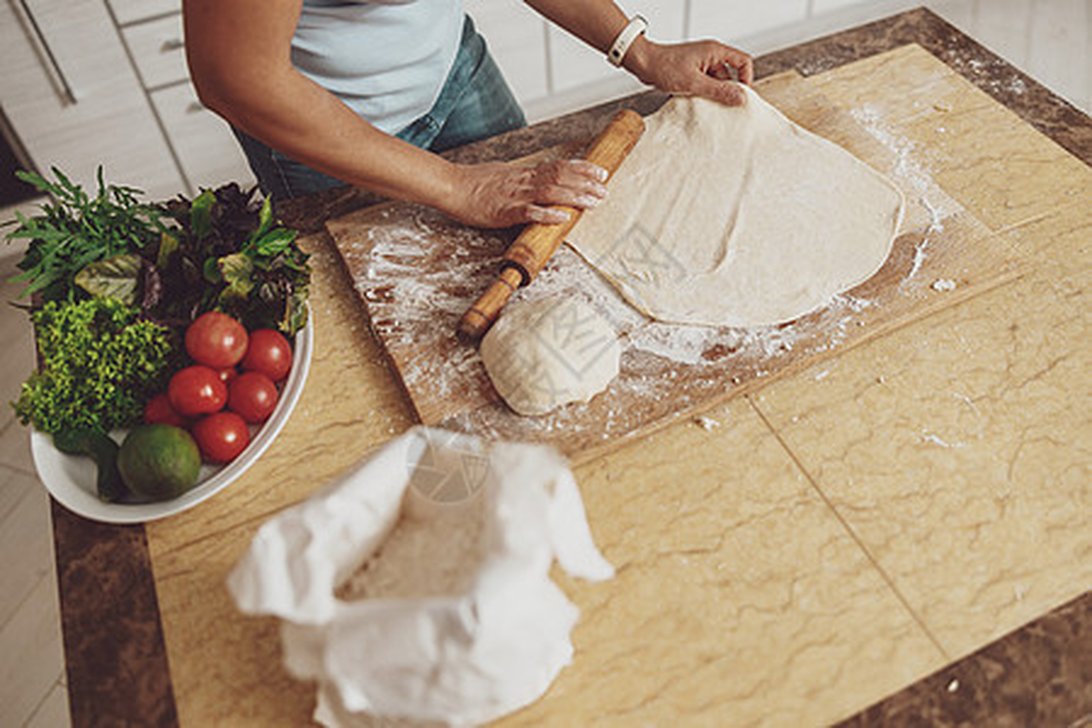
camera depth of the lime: 105.7 cm
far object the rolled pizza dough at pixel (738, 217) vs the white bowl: The rolled pizza dough
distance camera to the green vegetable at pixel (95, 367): 110.1 cm
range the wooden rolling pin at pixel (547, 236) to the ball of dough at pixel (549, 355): 17.8 cm
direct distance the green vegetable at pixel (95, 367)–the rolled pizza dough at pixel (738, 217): 67.8 cm
